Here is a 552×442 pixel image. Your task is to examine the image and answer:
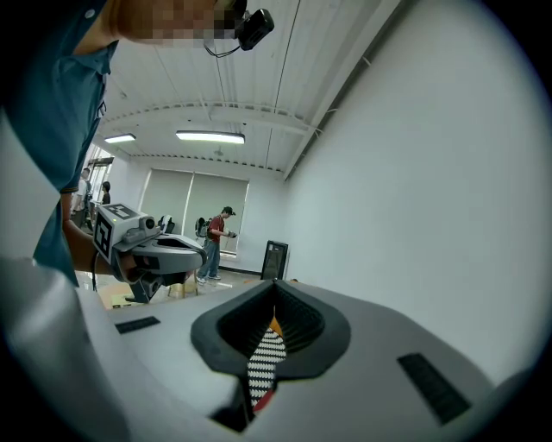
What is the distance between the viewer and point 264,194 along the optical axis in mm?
3454

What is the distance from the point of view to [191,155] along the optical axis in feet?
10.04

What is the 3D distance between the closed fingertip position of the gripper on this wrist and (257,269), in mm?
3456

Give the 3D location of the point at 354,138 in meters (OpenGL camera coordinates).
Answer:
(0.624, 0.638, -0.852)

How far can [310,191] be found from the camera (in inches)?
71.88

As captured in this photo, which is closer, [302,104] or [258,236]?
[302,104]

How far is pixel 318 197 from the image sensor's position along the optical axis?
1.50 metres

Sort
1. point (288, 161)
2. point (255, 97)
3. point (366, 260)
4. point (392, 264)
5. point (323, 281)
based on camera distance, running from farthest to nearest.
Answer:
point (288, 161) > point (255, 97) > point (323, 281) > point (366, 260) > point (392, 264)

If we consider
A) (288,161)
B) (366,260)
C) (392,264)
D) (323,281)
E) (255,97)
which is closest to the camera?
(392,264)

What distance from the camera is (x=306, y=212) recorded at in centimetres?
183.7

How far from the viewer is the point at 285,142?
224.1 centimetres

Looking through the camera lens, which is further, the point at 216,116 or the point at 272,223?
the point at 272,223

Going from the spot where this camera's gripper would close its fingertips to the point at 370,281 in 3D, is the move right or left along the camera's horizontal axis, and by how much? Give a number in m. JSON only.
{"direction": "right", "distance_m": 0.496}

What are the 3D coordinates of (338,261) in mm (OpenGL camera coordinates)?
(460, -323, -892)

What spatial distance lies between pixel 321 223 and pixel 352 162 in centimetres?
66.2

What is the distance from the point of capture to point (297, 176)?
2679 millimetres

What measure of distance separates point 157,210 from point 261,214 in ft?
10.46

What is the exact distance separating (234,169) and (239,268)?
2.71 metres

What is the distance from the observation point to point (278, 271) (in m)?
2.26

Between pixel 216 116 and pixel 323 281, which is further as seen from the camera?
pixel 216 116

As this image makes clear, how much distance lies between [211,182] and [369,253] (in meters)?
3.86

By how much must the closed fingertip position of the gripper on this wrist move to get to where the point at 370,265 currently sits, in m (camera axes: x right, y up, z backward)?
(0.507, -0.201, -0.478)

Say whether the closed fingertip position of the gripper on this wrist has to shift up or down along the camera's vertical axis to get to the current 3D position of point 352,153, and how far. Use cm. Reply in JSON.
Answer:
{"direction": "up", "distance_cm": 57.0}

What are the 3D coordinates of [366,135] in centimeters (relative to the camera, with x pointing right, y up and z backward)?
(63.0, 58.8, -71.8)

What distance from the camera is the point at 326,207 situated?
1.25 meters

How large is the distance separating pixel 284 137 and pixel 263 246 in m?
2.54

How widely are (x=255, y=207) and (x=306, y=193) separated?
5.806 feet
